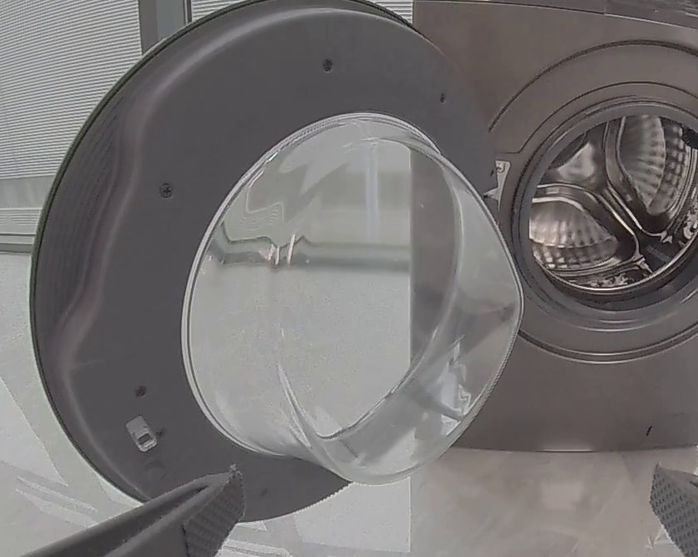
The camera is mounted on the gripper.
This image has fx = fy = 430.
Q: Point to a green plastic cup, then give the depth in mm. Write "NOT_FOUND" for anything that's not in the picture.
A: NOT_FOUND
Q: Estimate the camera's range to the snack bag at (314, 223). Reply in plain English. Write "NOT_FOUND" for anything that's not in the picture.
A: NOT_FOUND
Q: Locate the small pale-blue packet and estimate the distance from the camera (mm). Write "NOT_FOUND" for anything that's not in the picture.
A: NOT_FOUND
